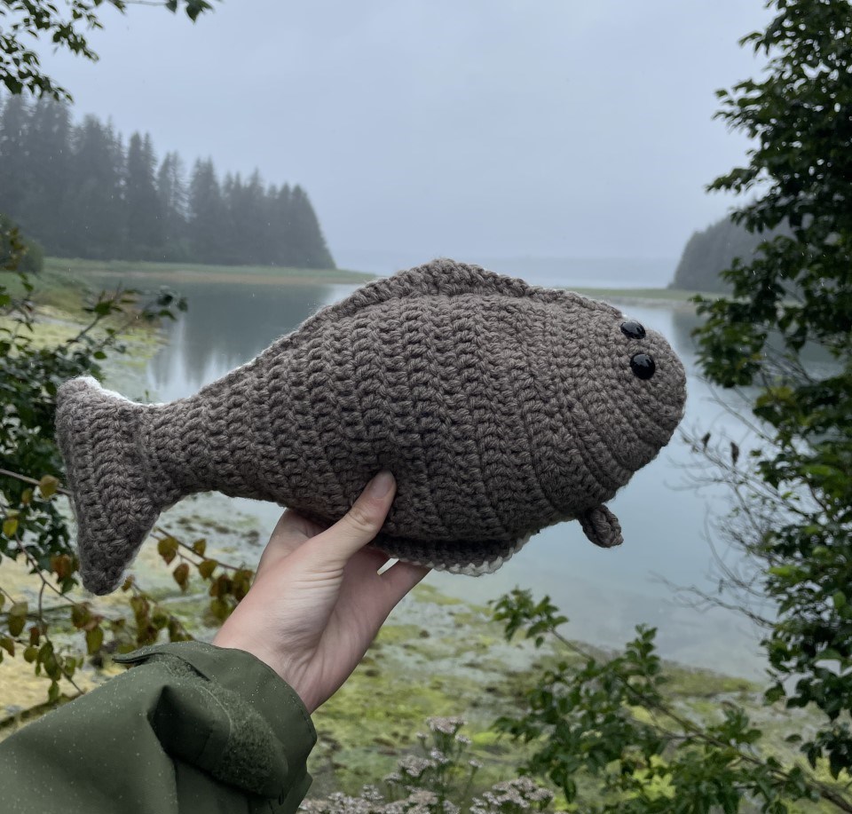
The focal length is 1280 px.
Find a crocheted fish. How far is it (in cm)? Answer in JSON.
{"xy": [398, 406], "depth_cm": 70.5}
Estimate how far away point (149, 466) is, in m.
0.735
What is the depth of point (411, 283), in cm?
74.6
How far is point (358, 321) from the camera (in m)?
0.724
